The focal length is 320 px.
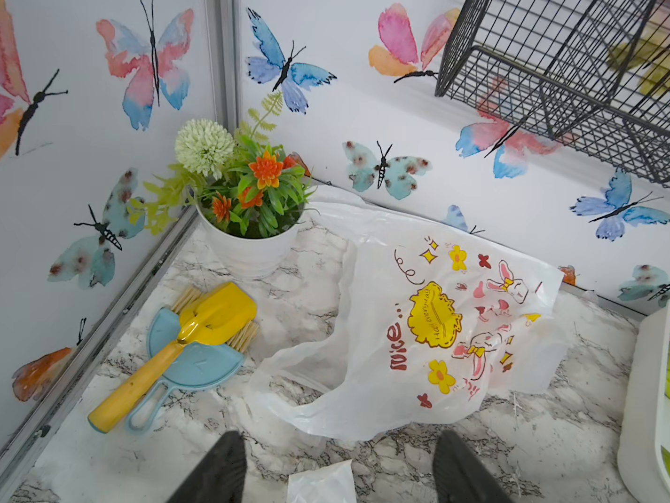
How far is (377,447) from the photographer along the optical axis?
368 millimetres

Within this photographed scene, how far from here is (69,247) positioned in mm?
362

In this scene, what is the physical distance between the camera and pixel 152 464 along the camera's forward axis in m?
0.316

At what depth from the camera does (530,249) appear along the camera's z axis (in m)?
0.581

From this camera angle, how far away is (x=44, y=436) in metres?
0.311

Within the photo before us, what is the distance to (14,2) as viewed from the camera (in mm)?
247

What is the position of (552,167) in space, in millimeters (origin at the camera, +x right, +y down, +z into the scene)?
(320, -114, 471)

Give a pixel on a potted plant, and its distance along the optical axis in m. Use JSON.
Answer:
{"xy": [250, 249], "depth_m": 0.367}

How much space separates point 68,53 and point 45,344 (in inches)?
11.70

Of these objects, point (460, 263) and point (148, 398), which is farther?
point (460, 263)

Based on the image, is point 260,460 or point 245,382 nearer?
point 260,460

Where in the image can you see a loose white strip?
(319,498)

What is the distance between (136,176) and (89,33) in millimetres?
158

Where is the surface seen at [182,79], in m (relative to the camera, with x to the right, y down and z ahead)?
(-0.213, -0.224, 0.451)

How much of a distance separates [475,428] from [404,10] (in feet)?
1.620

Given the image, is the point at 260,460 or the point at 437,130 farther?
the point at 437,130

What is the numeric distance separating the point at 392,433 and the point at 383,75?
44.1 centimetres

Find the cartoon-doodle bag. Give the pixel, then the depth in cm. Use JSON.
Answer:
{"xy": [431, 327], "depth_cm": 39.1}

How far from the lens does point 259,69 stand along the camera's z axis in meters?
0.491

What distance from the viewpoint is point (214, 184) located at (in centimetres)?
34.1
